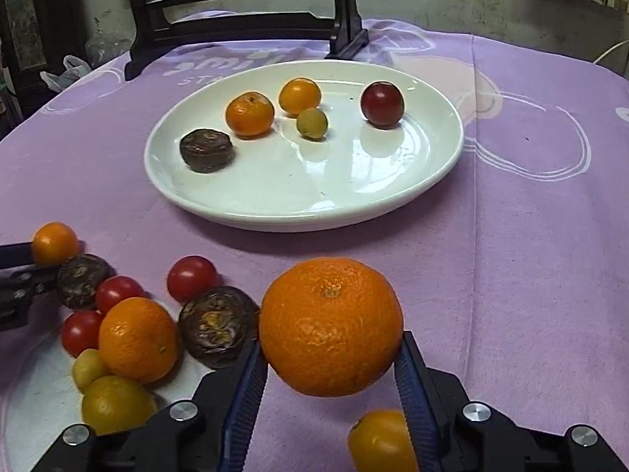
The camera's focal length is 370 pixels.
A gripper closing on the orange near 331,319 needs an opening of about 1.7in.
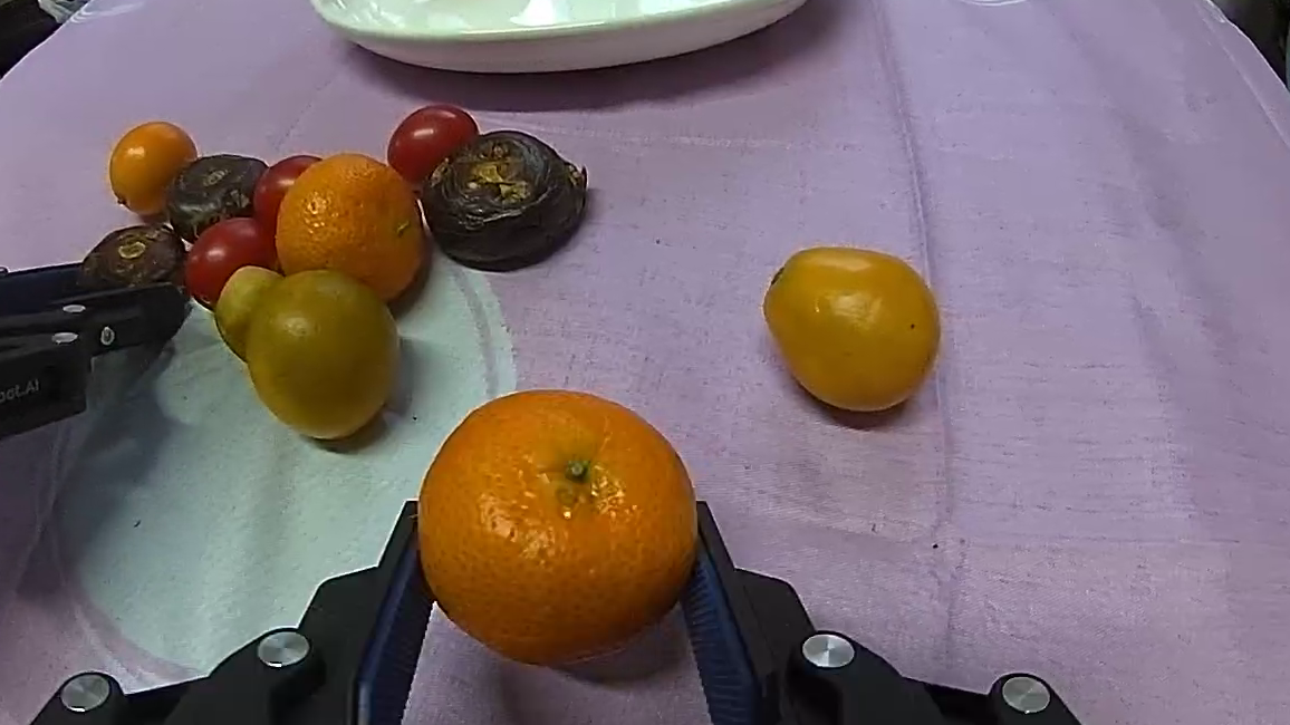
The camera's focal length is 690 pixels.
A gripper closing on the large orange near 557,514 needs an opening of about 1.6in.
